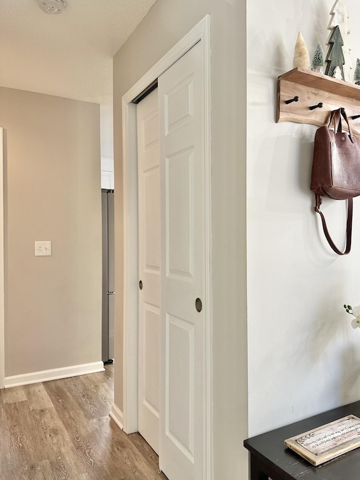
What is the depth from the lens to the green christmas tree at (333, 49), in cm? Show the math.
Opposite edges: (335, 26), (333, 76)
Real span across the line of sight ≈ 19.6 cm
Span in the image = √((335 − 333)² + (76 − 26)²) = 50 px
Focal length ≈ 400 px
Distance from the camera = focal length × real span ÷ span in the image = 400 × 19.6 ÷ 50 = 156.8 cm
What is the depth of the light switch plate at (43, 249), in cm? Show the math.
Opposite edges: (34, 248), (51, 248)
Real span across the line of sight ≈ 14.7 cm
Span in the image = 51 − 34 = 17 px
Distance from the camera = focal length × real span ÷ span in the image = 400 × 14.7 ÷ 17 = 345.9 cm
